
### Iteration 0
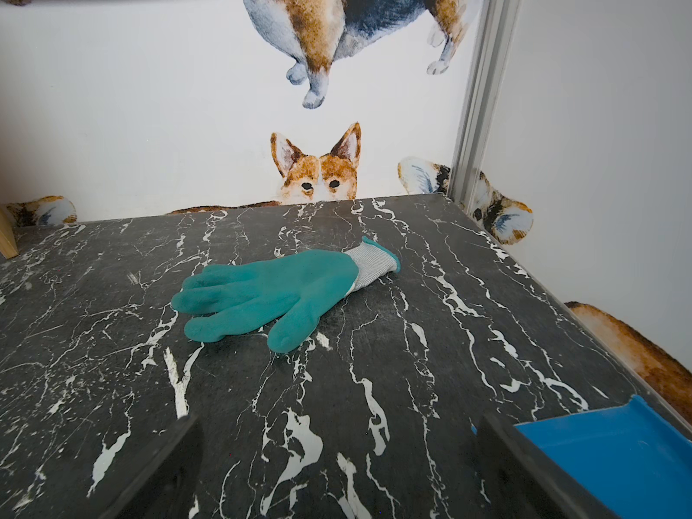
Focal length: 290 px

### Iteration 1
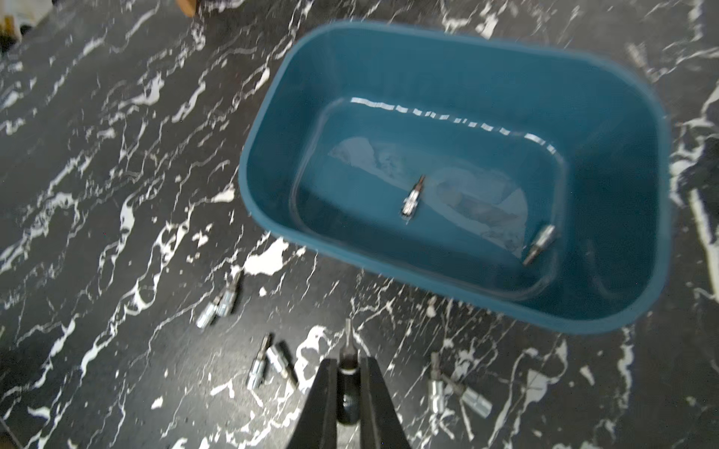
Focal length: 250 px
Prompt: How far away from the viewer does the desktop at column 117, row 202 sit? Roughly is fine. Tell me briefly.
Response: Around 25 centimetres.

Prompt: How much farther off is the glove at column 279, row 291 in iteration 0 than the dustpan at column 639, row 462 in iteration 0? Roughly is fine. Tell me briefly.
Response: Close to 10 centimetres.

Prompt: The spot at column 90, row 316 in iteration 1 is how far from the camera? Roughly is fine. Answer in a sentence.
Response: It's about 22 centimetres away.

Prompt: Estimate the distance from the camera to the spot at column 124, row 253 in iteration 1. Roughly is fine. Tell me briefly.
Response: Roughly 23 centimetres from the viewpoint.

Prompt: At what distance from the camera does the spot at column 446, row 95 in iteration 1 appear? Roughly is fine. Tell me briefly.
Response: 21 centimetres.

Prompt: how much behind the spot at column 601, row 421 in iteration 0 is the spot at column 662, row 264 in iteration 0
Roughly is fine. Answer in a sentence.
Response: The spot at column 662, row 264 in iteration 0 is 6 centimetres farther back.

